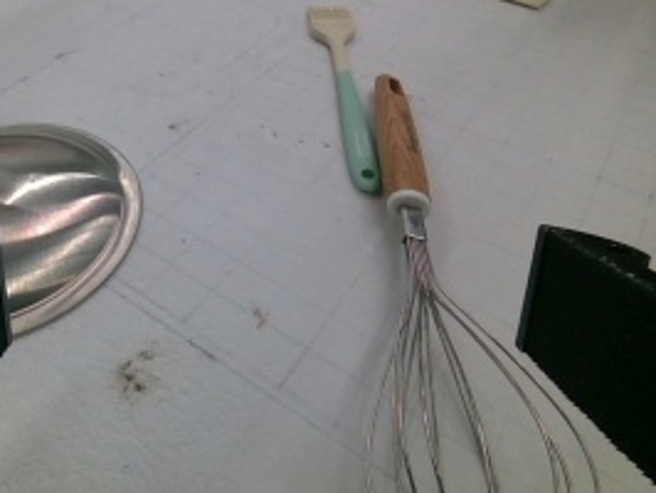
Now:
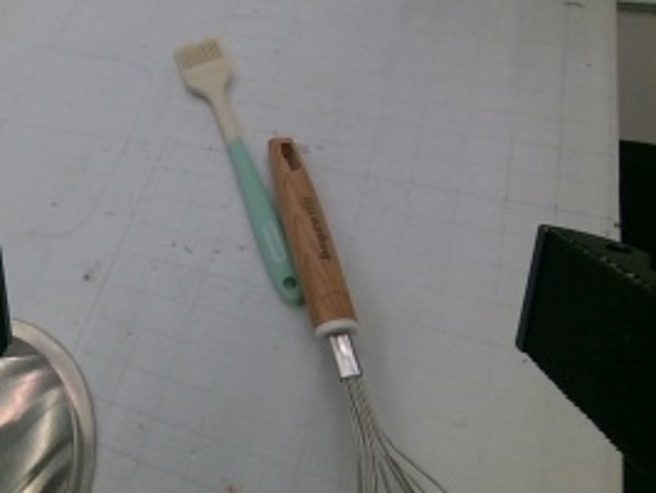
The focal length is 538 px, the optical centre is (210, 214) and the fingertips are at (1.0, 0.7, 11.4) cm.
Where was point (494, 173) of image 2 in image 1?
[591, 158]
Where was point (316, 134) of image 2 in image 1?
[421, 90]
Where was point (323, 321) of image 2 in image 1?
[400, 189]
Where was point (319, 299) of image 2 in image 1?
[400, 173]
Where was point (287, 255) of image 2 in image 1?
[372, 152]
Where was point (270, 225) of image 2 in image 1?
[360, 130]
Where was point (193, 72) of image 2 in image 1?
[321, 22]
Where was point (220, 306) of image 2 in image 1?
[293, 178]
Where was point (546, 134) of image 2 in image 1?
[650, 145]
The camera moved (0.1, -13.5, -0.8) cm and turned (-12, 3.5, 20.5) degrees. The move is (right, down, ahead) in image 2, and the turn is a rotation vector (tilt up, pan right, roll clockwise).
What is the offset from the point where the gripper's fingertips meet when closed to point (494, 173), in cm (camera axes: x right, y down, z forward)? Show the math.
Same point in image 1: (591, 158)
Lens distortion: small
Corrected for the turn = (591, 158) rotated by (12, -3.5, -20.5) degrees = (504, -85)
Shift in y = -85 - 173 = -258 px
Pixels from centre = -85 - 214 = -299 px
Depth = (focal length * move down - pixels from centre * move ahead) / shift = (538 * (-13.5) - (-299) * (-0.8)) / (-258) = (-7263 - 239.2) / (-258) = -7502.2 / (-258) = 29.1 cm
Right of the camera = (x - centre x) * depth / focal length = (494 - 210) * 29.1 / 538 = 15.4 cm
Down from the camera = (y - centre y) * depth / focal length = (173 - 214) * 29.1 / 538 = -2.2 cm
From the fingertips = (right, down, depth) - fingertips = (15.4, -2.2, 29.1) - (1.0, 0.7, 11.4) = (14.4, -2.9, 17.7) cm
Would the fingertips close on that exact spot? no
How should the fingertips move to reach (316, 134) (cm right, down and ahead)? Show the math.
Same point in image 1: (421, 90)
Lens distortion: small
Corrected for the turn = (421, 90) rotated by (12, -3.5, -20.5) degrees = (320, -98)
Shift in y = -98 - 134 = -232 px
Pixels from centre = -98 - 214 = -312 px
Depth = (focal length * move down - pixels from centre * move ahead) / shift = (538 * (-13.5) - (-312) * (-0.8)) / (-232) = (-7263 - 249.6) / (-232) = -7512.6 / (-232) = 32.4 cm
Right of the camera = (x - centre x) * depth / focal length = (316 - 210) * 32.4 / 538 = 6.4 cm
Down from the camera = (y - centre y) * depth / focal length = (134 - 214) * 32.4 / 538 = -4.8 cm
From the fingertips = (right, down, depth) - fingertips = (6.4, -4.8, 32.4) - (1.0, 0.7, 11.4) = (5.4, -5.5, 21.0) cm
Would the fingertips close on that exact spot? no
